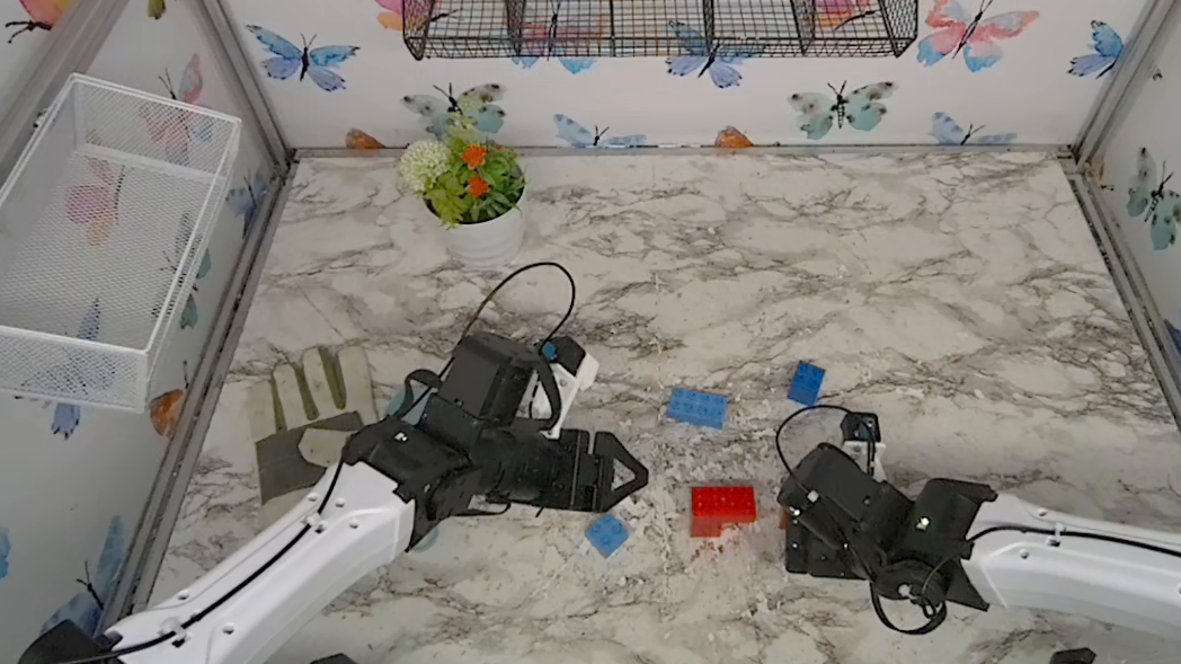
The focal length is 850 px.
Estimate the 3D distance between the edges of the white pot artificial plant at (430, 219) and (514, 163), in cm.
11.5
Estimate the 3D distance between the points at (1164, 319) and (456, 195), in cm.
91.3
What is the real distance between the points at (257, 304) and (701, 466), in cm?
59.1
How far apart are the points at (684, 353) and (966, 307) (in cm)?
36.2
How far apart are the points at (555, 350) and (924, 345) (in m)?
0.498
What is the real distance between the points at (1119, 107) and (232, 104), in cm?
121.8
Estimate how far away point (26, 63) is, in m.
0.761
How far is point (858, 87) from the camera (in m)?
1.187
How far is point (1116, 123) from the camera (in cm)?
119.8
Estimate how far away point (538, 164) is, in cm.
124.0
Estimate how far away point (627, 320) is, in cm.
104.8
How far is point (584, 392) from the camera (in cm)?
76.5
